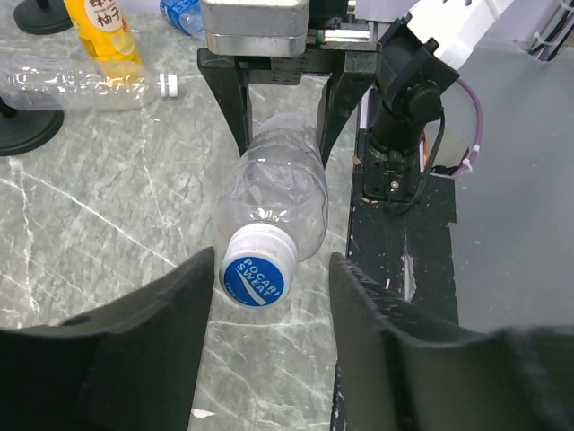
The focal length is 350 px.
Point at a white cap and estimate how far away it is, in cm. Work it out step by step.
Pixel: (260, 260)
Endpoints: (246, 305), (272, 226)
Apparent size = √((272 - 246)² + (305 - 226)²) = 83 px
Physical size ≈ 3.4 cm
Depth = focal length × physical size / apparent size = 350 × 3.4 / 83 = 14.3 cm
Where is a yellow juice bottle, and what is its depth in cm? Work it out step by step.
Pixel: (100, 24)
Endpoints: (81, 40), (126, 22)
Apparent size = √((126 - 81)² + (40 - 22)²) = 48 px
Physical size ≈ 6.5 cm
Depth = focal length × physical size / apparent size = 350 × 6.5 / 48 = 47.4 cm
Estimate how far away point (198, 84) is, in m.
0.534
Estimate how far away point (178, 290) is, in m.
0.102
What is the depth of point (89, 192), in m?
0.427
